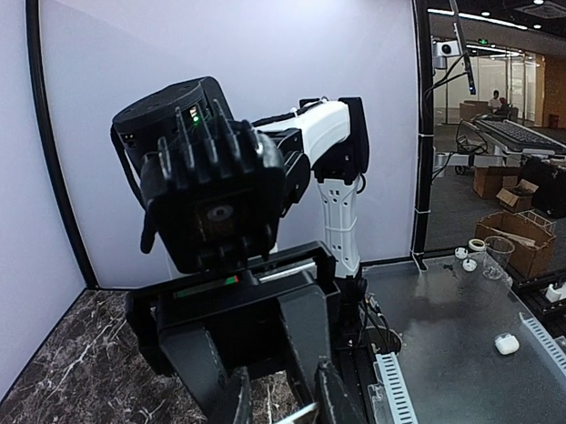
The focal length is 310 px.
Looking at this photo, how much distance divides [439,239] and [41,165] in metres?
2.574

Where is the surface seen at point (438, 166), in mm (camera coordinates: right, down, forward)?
(398, -115, 730)

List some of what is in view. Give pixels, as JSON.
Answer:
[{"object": "small white battery cover", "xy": [289, 418]}]

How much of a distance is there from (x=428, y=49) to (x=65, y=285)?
118.0 centimetres

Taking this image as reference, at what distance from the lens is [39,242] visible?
0.677 metres

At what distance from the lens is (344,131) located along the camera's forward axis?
0.420m

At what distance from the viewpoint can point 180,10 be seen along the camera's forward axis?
0.605 meters

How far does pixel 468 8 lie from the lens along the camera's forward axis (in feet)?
10.664

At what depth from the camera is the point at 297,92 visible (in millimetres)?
688

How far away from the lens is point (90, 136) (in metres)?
0.728

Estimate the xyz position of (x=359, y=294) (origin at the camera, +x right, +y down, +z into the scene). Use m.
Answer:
(0.147, 0.157, 0.570)

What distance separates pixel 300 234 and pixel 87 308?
2.108 ft

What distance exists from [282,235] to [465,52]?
0.633 metres

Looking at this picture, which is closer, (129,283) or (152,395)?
(152,395)

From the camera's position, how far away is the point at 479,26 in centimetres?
341.2

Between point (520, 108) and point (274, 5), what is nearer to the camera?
point (274, 5)

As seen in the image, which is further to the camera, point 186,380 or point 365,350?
point 365,350

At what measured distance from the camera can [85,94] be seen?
68.1cm
